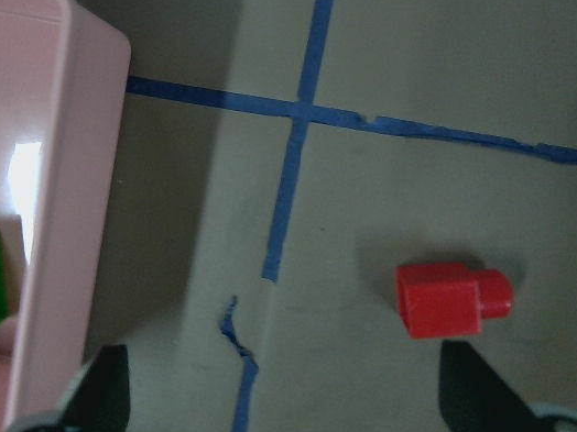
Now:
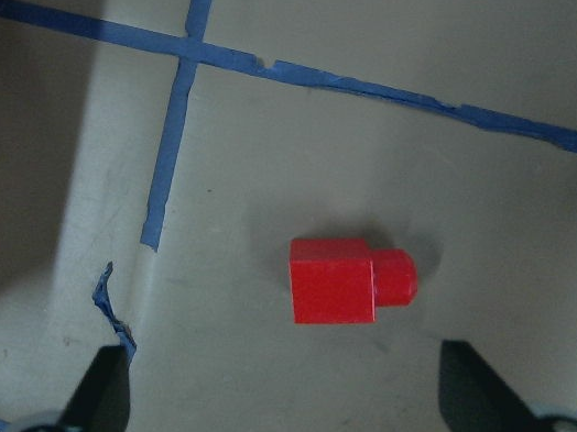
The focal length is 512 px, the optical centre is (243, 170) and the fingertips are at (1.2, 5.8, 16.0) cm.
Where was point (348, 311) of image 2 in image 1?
[458, 326]
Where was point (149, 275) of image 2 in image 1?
[269, 305]
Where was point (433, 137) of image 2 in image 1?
[514, 173]
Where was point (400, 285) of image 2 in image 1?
[499, 301]
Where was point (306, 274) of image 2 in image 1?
[421, 296]
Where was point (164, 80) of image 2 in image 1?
[280, 138]
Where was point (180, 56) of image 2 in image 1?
[293, 117]
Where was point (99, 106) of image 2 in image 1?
[223, 163]
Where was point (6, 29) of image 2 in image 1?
[140, 103]
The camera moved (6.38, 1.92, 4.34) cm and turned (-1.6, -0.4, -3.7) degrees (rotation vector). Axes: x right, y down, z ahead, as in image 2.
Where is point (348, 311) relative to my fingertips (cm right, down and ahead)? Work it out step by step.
Same point in image 1: (458, 326)
Lens distortion: small
With the camera's turn undone = (458, 326) rotated by (1.6, 0.4, 3.7) degrees = (450, 324)
Parallax in x = 450 - 348 = 102 px
Pixels from centre = 450 - 243 = 207 px
Depth = (focal length * move right - pixels from centre * move ahead) / parallax = (512 * 6.38 - 207 * 4.34) / 102 = (3266.56 - 898.38) / 102 = 2368.18 / 102 = 23.2 cm
Right of the camera = (x - centre x) * depth / focal length = (348 - 243) * 23.2 / 512 = 4.8 cm
Down from the camera = (y - centre y) * depth / focal length = (311 - 170) * 23.2 / 512 = 6.4 cm
From the fingertips = (right, down, depth) - fingertips = (4.8, 6.4, 23.2) - (1.2, 5.8, 16.0) = (3.6, 0.6, 7.2) cm
Between the fingers? no
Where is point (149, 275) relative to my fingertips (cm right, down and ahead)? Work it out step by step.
Same point in image 1: (269, 305)
Lens distortion: small
With the camera's turn undone = (269, 305) rotated by (1.6, 0.4, 3.7) degrees = (264, 291)
Parallax in x = 264 - 149 = 115 px
Pixels from centre = 264 - 243 = 21 px
Depth = (focal length * move right - pixels from centre * move ahead) / parallax = (512 * 6.38 - 21 * 4.34) / 115 = (3266.56 - 91.14) / 115 = 3175.42 / 115 = 27.6 cm
Right of the camera = (x - centre x) * depth / focal length = (149 - 243) * 27.6 / 512 = -5.1 cm
Down from the camera = (y - centre y) * depth / focal length = (275 - 170) * 27.6 / 512 = 5.7 cm
From the fingertips = (right, down, depth) - fingertips = (-5.1, 5.7, 27.6) - (1.2, 5.8, 16.0) = (-6.3, -0.1, 11.6) cm
Between the fingers? no
